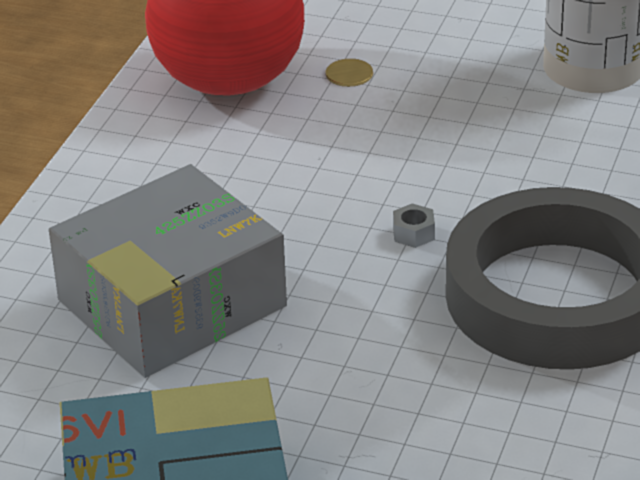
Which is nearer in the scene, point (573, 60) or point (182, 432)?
point (182, 432)

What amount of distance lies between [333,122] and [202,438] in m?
0.286

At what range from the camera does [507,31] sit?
1.101m

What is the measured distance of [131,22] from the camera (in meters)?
2.898

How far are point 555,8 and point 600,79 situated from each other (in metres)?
0.045

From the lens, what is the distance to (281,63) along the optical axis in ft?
3.387

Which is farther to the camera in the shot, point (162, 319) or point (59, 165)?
point (59, 165)

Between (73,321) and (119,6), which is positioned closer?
(73,321)

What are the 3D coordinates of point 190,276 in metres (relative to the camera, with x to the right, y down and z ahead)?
(-0.056, 0.016, 0.866)

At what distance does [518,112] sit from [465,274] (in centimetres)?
17.1

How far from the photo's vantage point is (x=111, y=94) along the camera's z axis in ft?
3.481

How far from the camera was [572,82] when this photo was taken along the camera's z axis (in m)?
1.050

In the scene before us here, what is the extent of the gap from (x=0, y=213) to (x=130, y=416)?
69.56 inches

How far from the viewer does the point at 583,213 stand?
3.057 ft

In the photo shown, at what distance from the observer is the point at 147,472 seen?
0.775 m

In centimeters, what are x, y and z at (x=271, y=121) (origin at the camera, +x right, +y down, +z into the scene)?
(-2.5, -6.1, 103.6)

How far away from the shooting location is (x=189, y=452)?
78.3 centimetres
